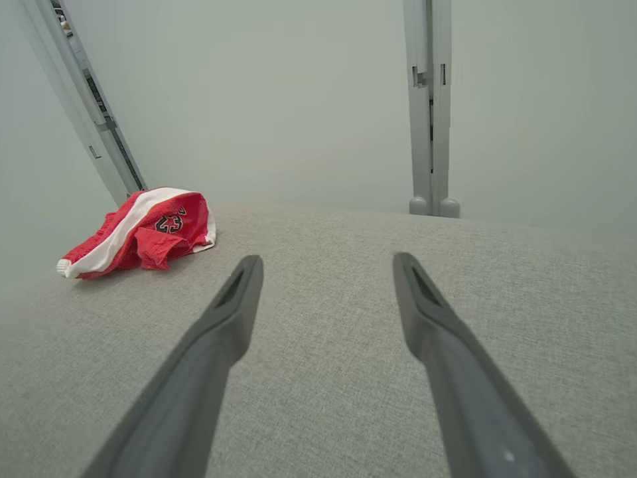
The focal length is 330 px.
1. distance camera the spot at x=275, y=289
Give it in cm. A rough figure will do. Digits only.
32
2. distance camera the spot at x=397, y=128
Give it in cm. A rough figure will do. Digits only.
68
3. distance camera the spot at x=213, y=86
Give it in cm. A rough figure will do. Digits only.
85
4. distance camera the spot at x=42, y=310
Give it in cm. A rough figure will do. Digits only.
39
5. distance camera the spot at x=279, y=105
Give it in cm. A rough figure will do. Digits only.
79
